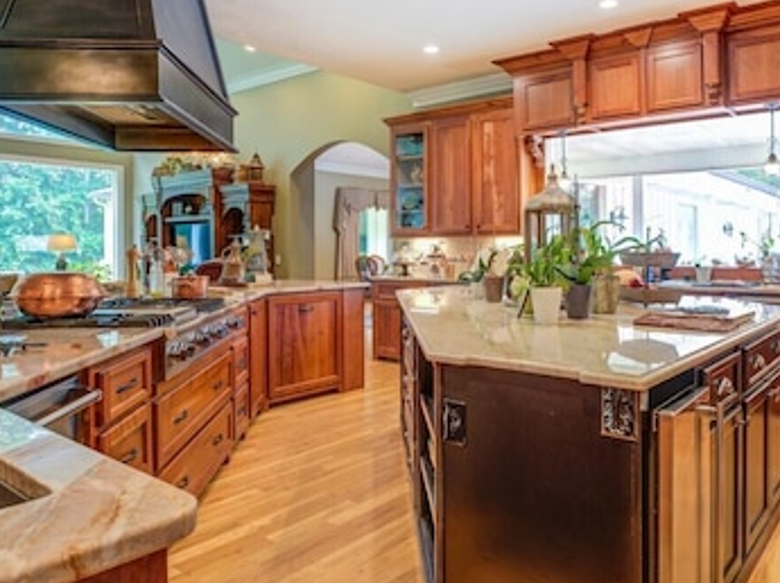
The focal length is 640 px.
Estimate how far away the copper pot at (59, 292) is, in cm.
241.0
